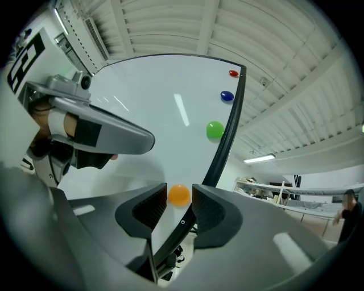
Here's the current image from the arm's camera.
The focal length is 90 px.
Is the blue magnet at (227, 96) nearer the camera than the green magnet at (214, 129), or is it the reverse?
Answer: green magnet
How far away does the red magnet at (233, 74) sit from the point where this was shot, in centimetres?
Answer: 19.5
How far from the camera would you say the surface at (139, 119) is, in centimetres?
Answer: 14.6
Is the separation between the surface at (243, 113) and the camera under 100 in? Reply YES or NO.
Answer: YES
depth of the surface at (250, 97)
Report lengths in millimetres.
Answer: 1226
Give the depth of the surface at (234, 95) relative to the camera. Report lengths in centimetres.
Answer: 16.6
